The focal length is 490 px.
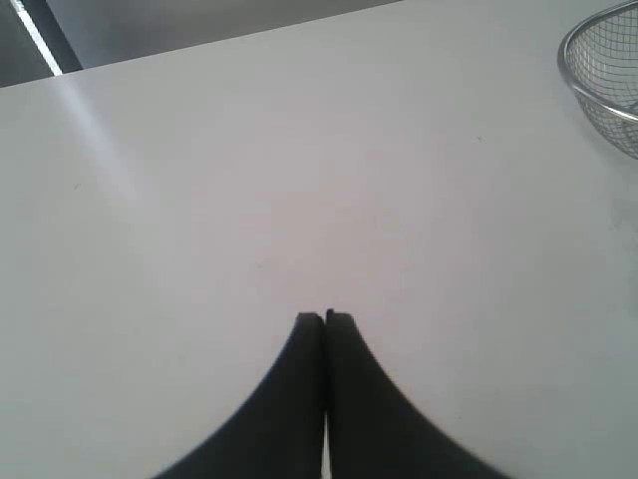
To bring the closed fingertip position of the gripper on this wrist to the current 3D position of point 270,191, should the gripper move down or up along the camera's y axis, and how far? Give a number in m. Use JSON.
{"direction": "up", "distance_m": 0.053}

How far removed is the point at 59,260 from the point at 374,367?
0.358 m

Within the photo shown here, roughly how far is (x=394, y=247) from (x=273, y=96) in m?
0.277

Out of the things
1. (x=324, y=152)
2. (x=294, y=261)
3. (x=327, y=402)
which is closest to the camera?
(x=327, y=402)

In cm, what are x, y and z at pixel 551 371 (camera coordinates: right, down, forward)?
(11.3, 7.4, 23.9)

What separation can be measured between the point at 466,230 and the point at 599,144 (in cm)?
13.2

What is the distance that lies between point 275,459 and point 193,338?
0.809 feet

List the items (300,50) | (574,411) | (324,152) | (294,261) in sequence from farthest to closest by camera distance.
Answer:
(300,50) > (324,152) > (294,261) > (574,411)

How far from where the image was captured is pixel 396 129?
43.4 cm

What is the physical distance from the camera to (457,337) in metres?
0.262

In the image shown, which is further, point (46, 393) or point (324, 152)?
point (324, 152)

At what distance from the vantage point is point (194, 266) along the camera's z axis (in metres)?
0.345

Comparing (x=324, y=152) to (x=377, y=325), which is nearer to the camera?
(x=377, y=325)

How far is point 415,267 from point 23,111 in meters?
0.574

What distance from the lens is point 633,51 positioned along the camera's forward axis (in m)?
0.410

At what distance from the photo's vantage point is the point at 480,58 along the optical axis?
1.663ft

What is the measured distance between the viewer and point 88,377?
0.947 ft

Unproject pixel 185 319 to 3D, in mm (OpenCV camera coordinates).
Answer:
(-83, 64, 309)

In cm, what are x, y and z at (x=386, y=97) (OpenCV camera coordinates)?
(6.8, -11.8, 48.2)

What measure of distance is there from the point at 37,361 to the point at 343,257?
200mm

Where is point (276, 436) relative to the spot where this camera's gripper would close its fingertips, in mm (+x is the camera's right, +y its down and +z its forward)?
(-7, -1, -51)

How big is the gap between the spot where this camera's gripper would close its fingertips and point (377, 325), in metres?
0.164

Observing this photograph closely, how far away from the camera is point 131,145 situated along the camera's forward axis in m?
0.507

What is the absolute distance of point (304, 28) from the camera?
2.237 ft

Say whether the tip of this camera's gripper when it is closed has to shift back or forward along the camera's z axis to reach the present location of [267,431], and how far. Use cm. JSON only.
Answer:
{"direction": "back", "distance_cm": 5.0}

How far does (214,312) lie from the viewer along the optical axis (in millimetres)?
309

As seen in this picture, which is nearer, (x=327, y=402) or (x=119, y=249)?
(x=327, y=402)
